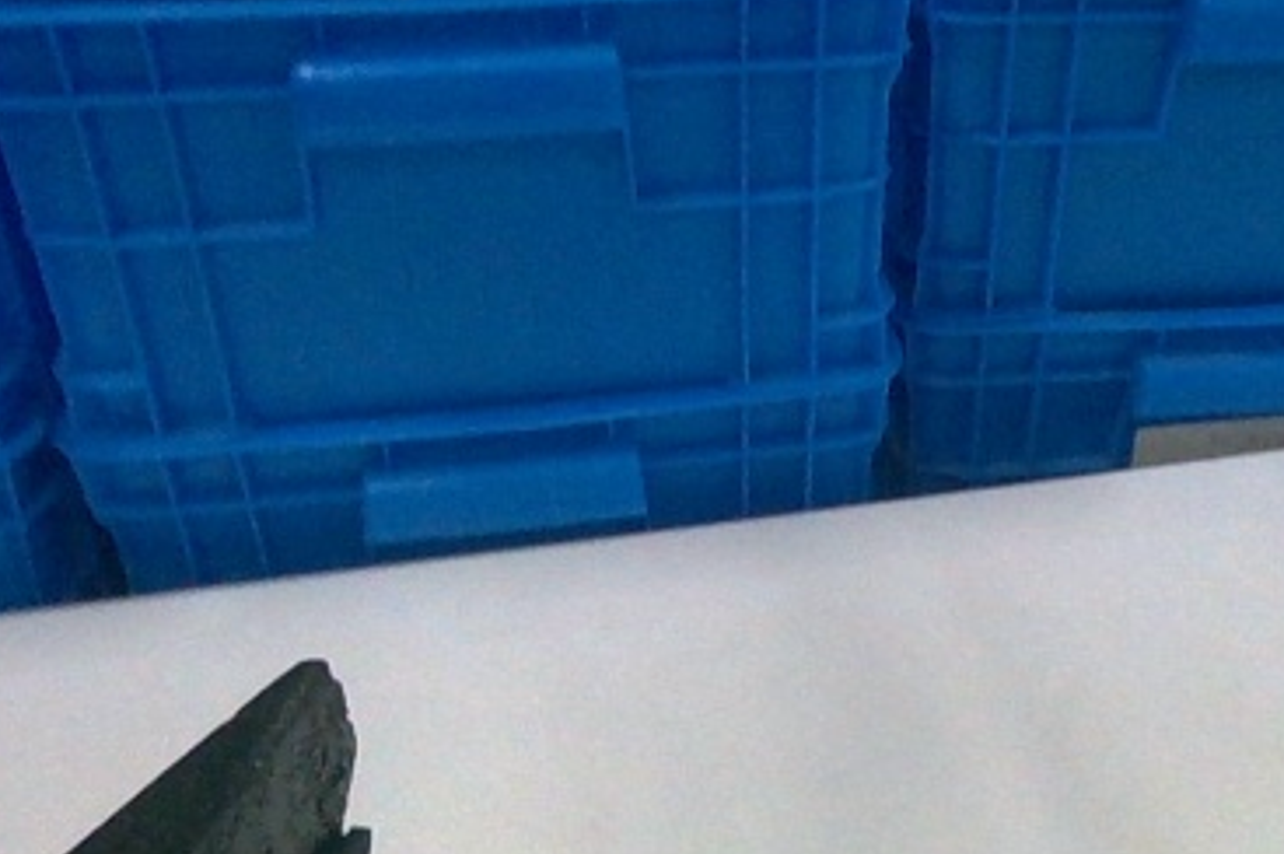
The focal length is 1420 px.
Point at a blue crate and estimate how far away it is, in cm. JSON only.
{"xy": [320, 204], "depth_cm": 47.1}
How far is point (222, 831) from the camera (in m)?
0.083
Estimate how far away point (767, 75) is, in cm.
48.0
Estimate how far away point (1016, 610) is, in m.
0.508
